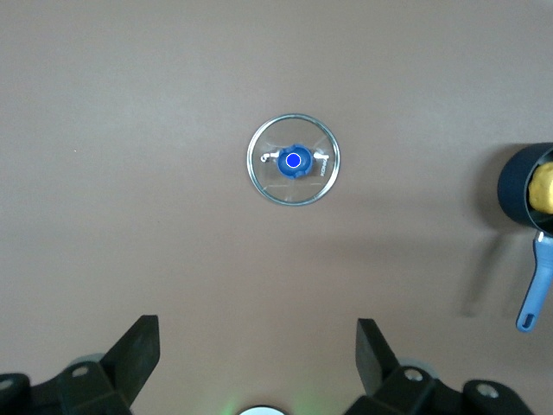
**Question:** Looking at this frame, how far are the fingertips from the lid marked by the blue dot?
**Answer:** approx. 44.1 centimeters

